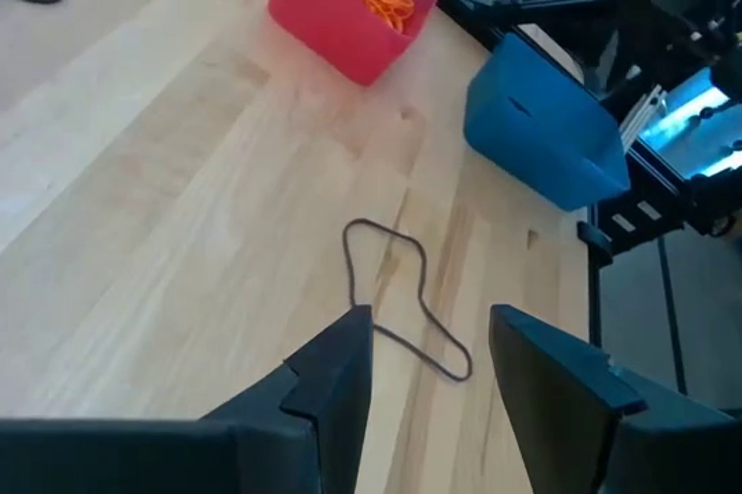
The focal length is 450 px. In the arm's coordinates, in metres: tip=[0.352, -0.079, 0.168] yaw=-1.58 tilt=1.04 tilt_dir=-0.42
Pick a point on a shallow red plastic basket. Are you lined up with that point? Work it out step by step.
Shallow red plastic basket: at (346, 33)
Spot straight below the gripper: (222, 437)
Gap right in the image ≈ 0.025 m
Gap up in the image ≈ 0.310 m
Image right, in the arm's axes = (cos(yaw), sin(yaw)) = (cos(-1.58), sin(-1.58)) = (-0.009, -1.000)
Image up, in the arm's axes = (-sin(yaw), cos(yaw)) = (1.000, -0.009)
Move = gap right * image right + gap up * image up = 0.025 * (-0.009, -1.000) + 0.310 * (1.000, -0.009) = (0.310, -0.028) m
New position = tip + move = (0.352, -0.079) + (0.310, -0.028) = (0.662, -0.107) m
Length of the move = sqrt(0.310^2 + (-0.028)^2) = 0.311 m
Lined up (within 0.02 m)? 0.311 >= 0.02, so no
